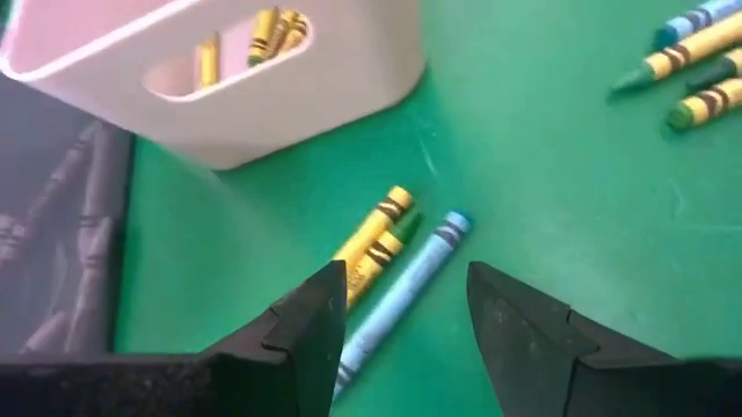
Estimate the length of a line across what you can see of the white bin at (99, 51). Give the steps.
True size ≈ 13.0 cm
Opposite edges: (27, 84), (414, 84)
Size in pixels = 414 - 27 = 387 px
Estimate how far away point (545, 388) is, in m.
0.067
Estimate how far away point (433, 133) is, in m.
0.154
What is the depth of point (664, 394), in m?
0.043
